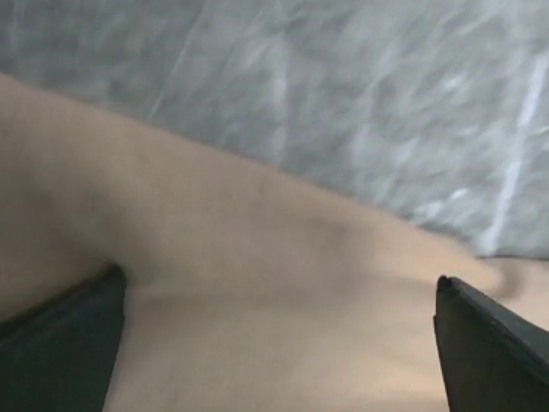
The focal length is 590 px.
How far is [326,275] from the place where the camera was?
0.617 feet

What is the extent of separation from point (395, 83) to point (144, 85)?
86 mm

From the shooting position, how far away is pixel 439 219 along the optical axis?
22.5 cm

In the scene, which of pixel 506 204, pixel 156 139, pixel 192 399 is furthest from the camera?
pixel 506 204

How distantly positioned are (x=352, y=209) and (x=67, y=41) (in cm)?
10.0

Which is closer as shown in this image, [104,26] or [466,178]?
[104,26]

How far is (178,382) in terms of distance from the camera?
17.0 centimetres

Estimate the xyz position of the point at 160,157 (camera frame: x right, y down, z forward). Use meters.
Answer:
(-0.028, -0.012, 0.150)

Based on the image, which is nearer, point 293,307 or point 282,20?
point 282,20

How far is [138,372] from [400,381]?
104mm

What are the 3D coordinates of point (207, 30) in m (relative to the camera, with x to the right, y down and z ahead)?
(-0.017, -0.044, 0.149)

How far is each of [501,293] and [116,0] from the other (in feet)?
0.65

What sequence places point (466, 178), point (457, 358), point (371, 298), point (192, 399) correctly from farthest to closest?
point (466, 178) > point (371, 298) > point (192, 399) > point (457, 358)

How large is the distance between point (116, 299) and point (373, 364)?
104 mm

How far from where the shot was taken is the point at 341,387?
0.20m

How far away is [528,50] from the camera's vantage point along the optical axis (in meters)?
0.23

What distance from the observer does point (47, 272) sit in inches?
5.50

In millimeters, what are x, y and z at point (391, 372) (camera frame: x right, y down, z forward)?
(43, 61, 216)

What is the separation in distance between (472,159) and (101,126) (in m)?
0.15

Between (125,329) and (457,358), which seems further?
(125,329)

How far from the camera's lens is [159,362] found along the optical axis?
0.17m

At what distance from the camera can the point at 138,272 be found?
0.15 m

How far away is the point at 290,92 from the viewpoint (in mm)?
169
